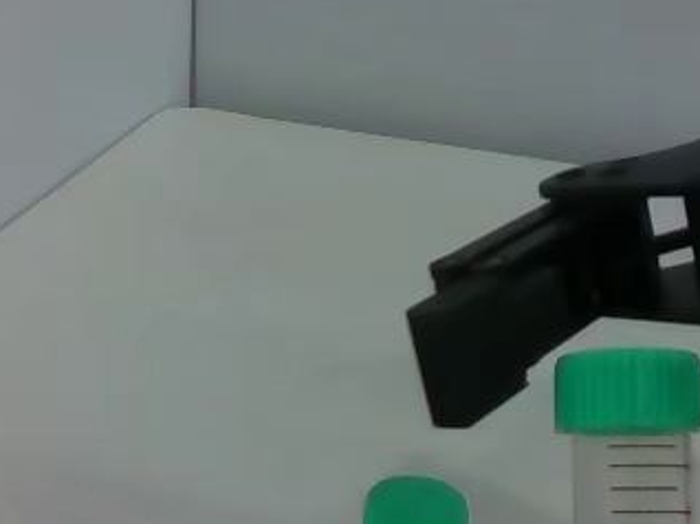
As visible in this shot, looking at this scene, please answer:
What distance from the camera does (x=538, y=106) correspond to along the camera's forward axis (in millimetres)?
778

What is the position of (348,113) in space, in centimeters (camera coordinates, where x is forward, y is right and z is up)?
(80.8, -0.1, 8.9)

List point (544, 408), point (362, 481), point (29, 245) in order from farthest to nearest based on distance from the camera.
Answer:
1. point (29, 245)
2. point (544, 408)
3. point (362, 481)

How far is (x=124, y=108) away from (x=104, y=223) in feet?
0.36

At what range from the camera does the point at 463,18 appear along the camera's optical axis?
768 mm

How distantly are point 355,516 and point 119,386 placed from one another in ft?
0.38

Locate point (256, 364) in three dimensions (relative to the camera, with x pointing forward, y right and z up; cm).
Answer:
(54.3, -3.8, -4.2)

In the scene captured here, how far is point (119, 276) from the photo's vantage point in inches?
23.75

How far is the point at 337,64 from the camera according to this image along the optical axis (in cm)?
79.7

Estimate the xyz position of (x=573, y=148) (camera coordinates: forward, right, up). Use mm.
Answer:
(784, 129, 66)

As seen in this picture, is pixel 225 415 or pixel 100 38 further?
pixel 100 38

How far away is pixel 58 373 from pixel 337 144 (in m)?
0.30

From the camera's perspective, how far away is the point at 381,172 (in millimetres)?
745

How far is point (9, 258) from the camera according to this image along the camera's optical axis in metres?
0.61

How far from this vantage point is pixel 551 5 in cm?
75.3

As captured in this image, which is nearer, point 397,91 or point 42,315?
point 42,315

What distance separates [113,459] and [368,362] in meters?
0.12

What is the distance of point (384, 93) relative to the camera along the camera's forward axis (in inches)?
31.39

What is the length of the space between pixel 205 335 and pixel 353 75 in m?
0.28

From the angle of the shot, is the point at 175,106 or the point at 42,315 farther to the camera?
the point at 175,106

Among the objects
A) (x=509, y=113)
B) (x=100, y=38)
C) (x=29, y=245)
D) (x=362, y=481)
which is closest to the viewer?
(x=362, y=481)

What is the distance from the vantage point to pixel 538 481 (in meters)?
0.49

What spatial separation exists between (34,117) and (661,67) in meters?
0.34
